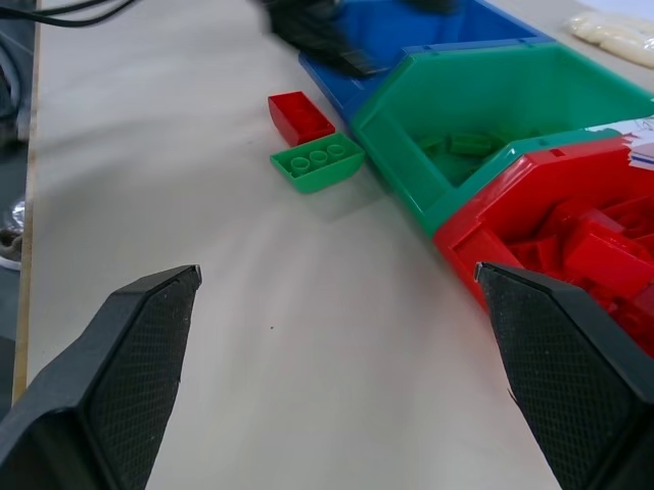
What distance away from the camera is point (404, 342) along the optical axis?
8.24 inches

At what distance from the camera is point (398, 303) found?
225mm

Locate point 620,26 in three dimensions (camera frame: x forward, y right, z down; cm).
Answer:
(52.8, 39.6, -28.8)

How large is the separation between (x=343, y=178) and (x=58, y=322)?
195mm

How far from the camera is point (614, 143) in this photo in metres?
0.216

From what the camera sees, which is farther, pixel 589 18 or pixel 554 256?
pixel 589 18

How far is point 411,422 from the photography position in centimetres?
18.3

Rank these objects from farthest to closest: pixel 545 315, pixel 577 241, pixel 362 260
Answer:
pixel 362 260 → pixel 577 241 → pixel 545 315

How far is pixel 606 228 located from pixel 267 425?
0.186 m

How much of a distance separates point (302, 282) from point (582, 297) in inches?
6.65

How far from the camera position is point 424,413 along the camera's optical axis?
0.609 feet

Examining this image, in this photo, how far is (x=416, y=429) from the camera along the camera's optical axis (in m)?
0.181

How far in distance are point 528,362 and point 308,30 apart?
25.4 cm

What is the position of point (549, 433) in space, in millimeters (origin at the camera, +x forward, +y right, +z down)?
(72, 42, 35)

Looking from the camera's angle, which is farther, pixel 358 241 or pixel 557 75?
pixel 557 75

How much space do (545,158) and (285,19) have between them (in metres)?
0.184

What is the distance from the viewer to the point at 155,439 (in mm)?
73

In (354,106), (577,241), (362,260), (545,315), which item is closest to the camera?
(545,315)

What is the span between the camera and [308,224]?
264mm

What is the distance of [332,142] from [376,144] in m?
0.035

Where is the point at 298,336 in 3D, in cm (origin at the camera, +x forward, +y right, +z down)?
(20.9, -1.1, 4.8)

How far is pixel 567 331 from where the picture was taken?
0.224ft

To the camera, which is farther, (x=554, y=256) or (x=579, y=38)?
(x=579, y=38)
